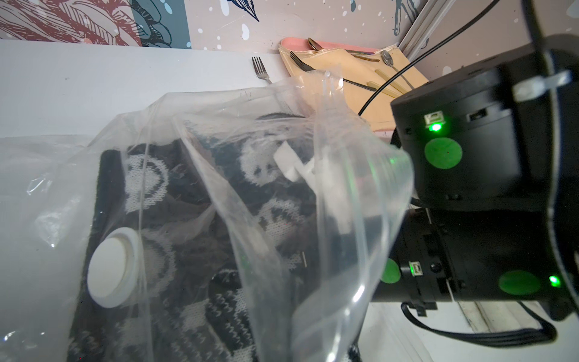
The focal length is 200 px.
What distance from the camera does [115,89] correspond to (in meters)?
0.308

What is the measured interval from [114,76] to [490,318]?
2.032 ft

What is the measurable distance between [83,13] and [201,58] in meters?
0.185

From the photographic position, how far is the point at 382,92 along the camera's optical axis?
0.477m

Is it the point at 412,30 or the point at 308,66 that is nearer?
the point at 308,66

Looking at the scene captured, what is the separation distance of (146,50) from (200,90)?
0.422 feet

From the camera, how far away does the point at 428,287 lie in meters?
0.125

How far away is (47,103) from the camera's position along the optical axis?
272mm

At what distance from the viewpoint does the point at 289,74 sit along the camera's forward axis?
42.5 cm

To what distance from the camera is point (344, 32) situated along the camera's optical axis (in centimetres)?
52.0

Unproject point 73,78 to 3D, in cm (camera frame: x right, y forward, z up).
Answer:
(-31.8, 30.0, 13.7)

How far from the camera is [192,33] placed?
40.9 centimetres

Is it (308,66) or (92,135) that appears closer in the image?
(92,135)

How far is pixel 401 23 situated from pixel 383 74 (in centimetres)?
17.6

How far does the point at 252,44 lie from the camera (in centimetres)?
46.3

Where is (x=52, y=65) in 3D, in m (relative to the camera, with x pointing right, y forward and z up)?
(-0.352, 0.302, 0.156)

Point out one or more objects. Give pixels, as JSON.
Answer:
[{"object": "scarf", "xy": [275, 175]}]

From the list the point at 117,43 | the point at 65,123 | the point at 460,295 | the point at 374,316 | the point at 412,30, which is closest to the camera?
the point at 460,295
